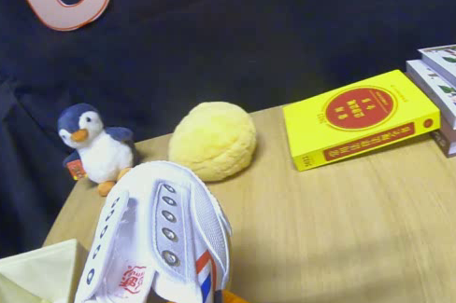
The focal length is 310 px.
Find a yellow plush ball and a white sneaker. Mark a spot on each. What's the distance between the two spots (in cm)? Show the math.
Yellow plush ball: pixel (210, 146), depth ≈ 51.9 cm
White sneaker: pixel (161, 240), depth ≈ 14.3 cm
Difference in the image plane ≈ 8.6 cm
Depth difference = 51.9 - 14.3 = 37.6 cm
Total distance = √(difference in the image plane² + depth difference²) = √(8.6² + 37.6²) = 38.6 cm
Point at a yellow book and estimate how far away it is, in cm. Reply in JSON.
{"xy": [377, 111], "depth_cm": 45.6}
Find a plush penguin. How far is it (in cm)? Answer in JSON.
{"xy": [103, 144], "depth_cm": 64.9}
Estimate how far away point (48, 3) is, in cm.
65.0
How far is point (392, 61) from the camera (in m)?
0.582
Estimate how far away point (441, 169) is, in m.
0.378
